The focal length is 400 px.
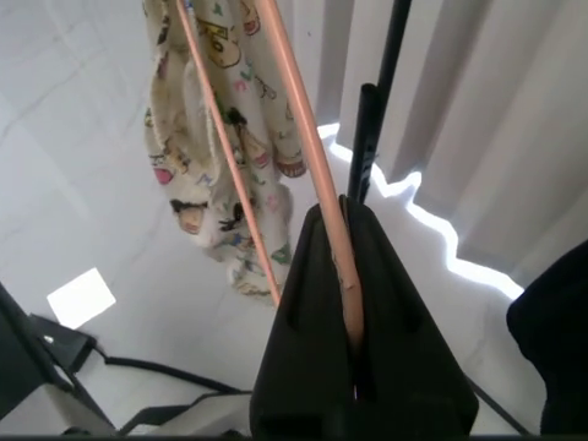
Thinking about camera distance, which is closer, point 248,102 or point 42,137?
point 248,102

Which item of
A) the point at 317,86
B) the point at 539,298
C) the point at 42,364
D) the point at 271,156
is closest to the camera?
the point at 42,364

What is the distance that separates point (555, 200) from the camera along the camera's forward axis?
35.24 inches

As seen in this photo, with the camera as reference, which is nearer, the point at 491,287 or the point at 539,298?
the point at 539,298

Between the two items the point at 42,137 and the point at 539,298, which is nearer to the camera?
the point at 539,298

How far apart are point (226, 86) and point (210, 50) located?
0.04 m

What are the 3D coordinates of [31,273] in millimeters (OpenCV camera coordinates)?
(-789, 160, 1200)

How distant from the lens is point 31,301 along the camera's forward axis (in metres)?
1.15

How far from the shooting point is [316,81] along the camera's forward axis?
4.673 feet

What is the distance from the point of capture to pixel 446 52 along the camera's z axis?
94.4 cm

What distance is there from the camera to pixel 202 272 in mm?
1241

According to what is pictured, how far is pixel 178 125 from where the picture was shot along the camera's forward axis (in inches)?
18.05

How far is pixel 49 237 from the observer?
1271 mm

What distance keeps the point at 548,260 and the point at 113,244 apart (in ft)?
4.15

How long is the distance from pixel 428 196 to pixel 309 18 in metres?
0.69

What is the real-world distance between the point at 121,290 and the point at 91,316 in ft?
0.35

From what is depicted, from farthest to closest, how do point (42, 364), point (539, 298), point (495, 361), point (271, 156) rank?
1. point (495, 361)
2. point (539, 298)
3. point (271, 156)
4. point (42, 364)

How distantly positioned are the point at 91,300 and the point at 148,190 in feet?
1.39

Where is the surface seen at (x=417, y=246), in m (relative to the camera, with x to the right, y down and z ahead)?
(0.396, 0.084, 1.266)

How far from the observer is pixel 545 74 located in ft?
2.46

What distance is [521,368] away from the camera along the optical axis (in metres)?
1.07

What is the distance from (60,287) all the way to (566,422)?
4.143 feet

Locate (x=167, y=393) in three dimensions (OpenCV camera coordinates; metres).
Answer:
(-0.331, 0.453, 1.039)
